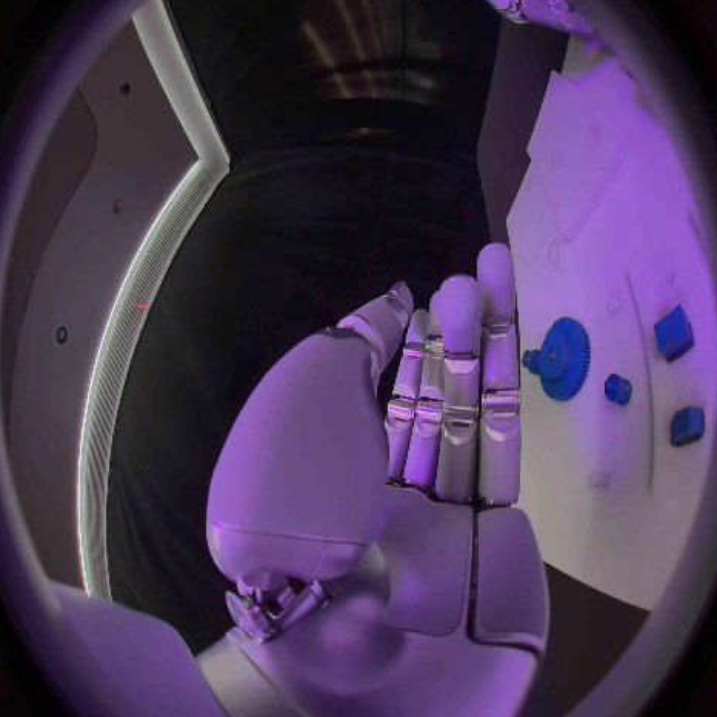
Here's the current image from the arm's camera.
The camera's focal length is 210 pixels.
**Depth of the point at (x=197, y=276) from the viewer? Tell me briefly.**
It's roughly 842 millimetres from the lens.

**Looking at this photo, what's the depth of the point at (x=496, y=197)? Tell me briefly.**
Close to 266 millimetres.

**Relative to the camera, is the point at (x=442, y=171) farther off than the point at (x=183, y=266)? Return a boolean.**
False

